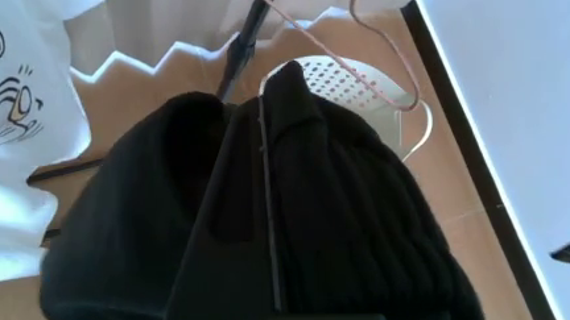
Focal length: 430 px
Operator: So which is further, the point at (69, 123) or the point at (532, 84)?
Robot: The point at (532, 84) is the farther one.
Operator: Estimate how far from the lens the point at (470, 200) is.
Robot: 1.60 metres.
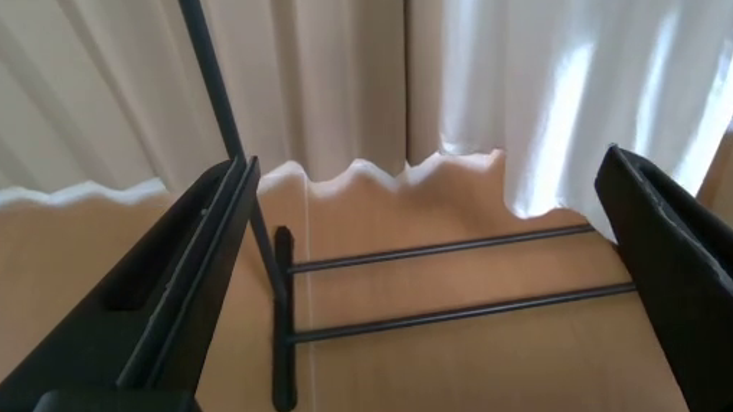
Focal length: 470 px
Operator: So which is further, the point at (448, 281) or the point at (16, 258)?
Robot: The point at (16, 258) is the farther one.
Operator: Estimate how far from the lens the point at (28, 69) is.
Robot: 1.01 metres.
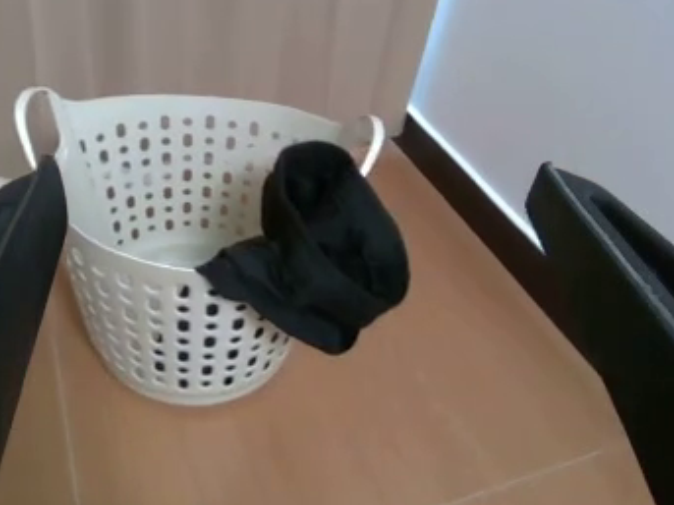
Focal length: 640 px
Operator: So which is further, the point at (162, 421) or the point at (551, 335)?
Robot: The point at (551, 335) is the farther one.
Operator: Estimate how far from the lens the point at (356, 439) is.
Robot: 0.94 metres.
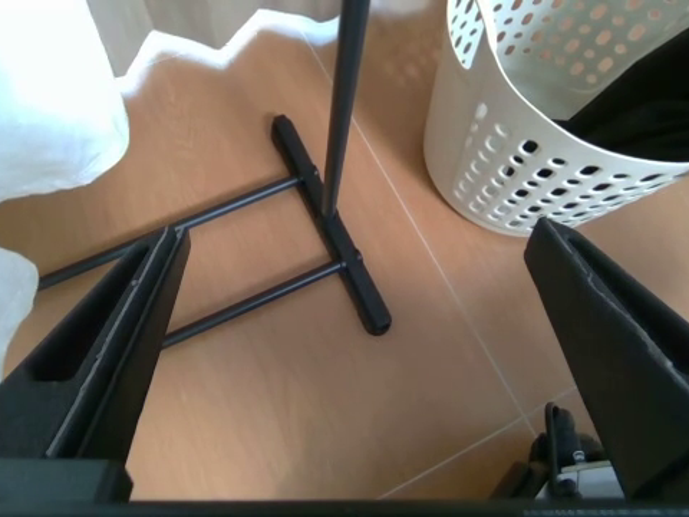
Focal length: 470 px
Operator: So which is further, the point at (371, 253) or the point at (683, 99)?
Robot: The point at (371, 253) is the farther one.
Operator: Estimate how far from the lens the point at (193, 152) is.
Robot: 0.83 metres.
